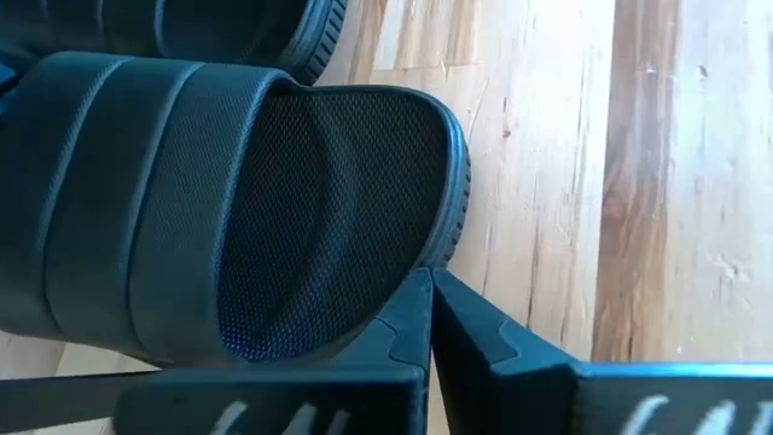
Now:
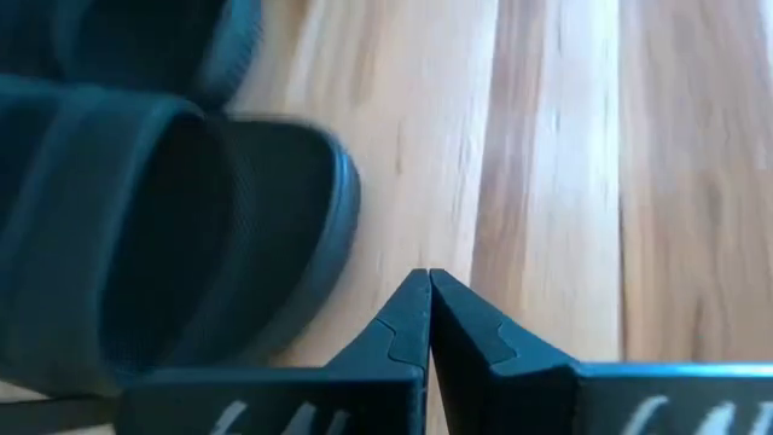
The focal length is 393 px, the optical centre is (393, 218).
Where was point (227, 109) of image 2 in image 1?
[314, 81]
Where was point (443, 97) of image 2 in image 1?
[556, 53]
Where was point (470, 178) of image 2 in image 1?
[593, 142]
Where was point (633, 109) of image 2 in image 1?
out of view
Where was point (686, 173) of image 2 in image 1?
out of view
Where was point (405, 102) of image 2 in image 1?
[510, 61]
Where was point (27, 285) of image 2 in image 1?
[141, 259]
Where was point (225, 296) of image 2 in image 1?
[325, 273]
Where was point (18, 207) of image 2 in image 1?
[131, 181]
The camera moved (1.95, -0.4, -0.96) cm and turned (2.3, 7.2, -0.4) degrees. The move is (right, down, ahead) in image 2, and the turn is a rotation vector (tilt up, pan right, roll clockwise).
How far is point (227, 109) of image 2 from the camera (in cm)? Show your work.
Same point in image 1: (314, 81)
Lens distortion: small
Corrected for the turn = (314, 81) rotated by (-2.3, -7.2, 0.4) degrees = (263, 93)
Disparity in x = 263 - 227 = 36 px
Pixels from centre = 263 - 393 = -130 px
Depth = (focal length · move right - pixels from centre · move ahead) / disparity = (393 · 1.95 - (-130) · (-0.96)) / 36 = (766.35 - 124.8) / 36 = 641.55 / 36 = 17.8 cm
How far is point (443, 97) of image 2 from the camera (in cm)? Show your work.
Same point in image 1: (556, 53)
Lens distortion: small
Corrected for the turn = (556, 53) rotated by (-2.3, -7.2, 0.4) degrees = (500, 79)
Disparity in x = 500 - 443 = 57 px
Pixels from centre = 500 - 393 = 107 px
Depth = (focal length · move right - pixels from centre · move ahead) / disparity = (393 · 1.95 - 107 · (-0.96)) / 57 = (766.35 - (-102.72)) / 57 = 869.07 / 57 = 15.2 cm
